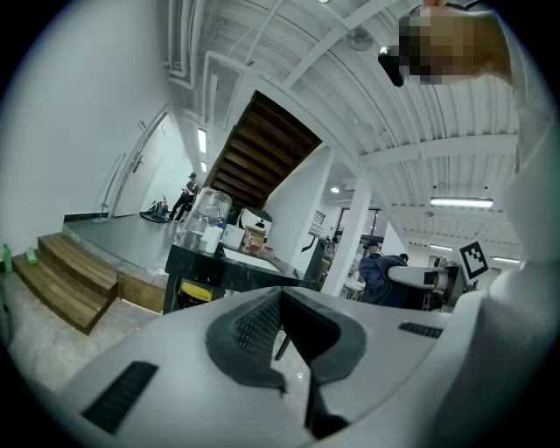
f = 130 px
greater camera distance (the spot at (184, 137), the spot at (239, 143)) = The spot at (184, 137)
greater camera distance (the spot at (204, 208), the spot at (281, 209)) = The spot at (281, 209)
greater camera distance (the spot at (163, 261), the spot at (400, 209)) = The spot at (400, 209)
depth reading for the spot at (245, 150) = 2.12 m
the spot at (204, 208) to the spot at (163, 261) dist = 0.92 m
